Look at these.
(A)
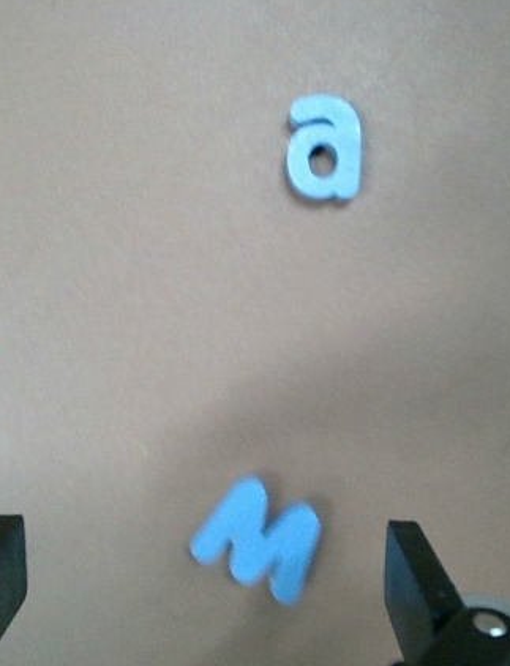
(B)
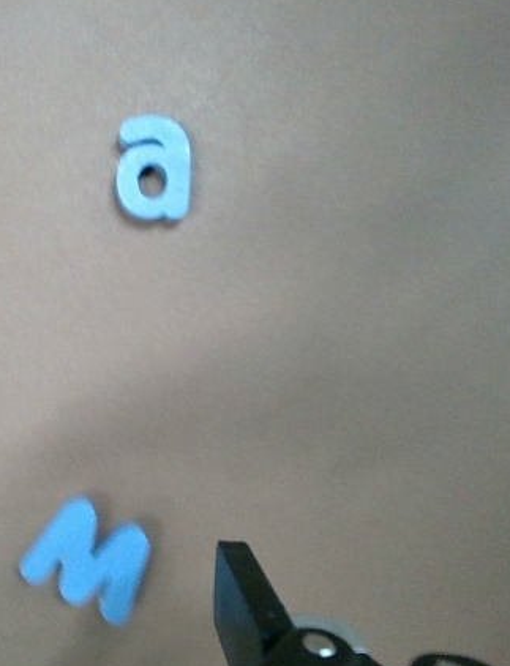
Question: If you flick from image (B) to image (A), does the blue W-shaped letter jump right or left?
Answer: right

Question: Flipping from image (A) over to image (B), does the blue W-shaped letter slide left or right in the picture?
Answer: left

